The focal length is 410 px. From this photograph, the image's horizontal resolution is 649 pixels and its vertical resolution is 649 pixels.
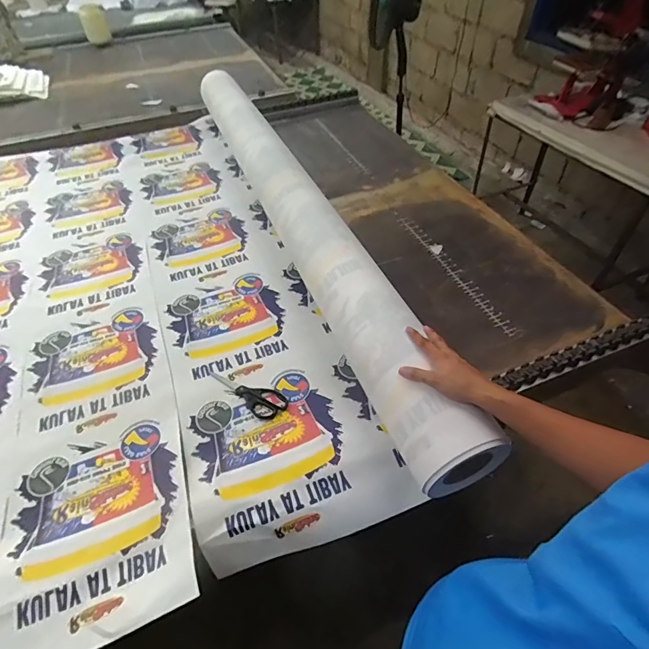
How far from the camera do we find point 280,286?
1105 millimetres

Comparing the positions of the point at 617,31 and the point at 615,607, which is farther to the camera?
the point at 617,31

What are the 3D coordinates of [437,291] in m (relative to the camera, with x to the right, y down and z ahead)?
(0.286, -0.084, 1.047)

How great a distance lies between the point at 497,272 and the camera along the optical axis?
1076 millimetres

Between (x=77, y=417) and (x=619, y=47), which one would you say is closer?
(x=77, y=417)

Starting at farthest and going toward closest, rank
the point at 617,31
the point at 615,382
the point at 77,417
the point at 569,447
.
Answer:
the point at 615,382, the point at 617,31, the point at 77,417, the point at 569,447

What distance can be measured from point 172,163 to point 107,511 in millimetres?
1353

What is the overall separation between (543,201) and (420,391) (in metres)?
2.235

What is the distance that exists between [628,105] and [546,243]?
0.709 metres

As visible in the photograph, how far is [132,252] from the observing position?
124.9cm

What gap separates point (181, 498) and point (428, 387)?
0.465 m

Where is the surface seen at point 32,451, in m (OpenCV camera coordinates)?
(-0.571, 0.249, 0.808)

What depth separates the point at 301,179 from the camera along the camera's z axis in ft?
3.744

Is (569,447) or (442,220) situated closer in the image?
(569,447)

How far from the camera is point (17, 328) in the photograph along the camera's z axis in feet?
3.407

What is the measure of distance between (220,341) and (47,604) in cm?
55.5

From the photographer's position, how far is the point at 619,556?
0.860 ft

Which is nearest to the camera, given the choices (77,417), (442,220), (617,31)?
(77,417)

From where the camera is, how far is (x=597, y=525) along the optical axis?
0.298 m

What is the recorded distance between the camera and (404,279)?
41.51 inches

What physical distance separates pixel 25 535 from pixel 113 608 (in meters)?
0.223

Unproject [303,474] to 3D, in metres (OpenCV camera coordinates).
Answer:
(-0.037, 0.267, 0.736)

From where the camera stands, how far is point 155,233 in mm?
1316
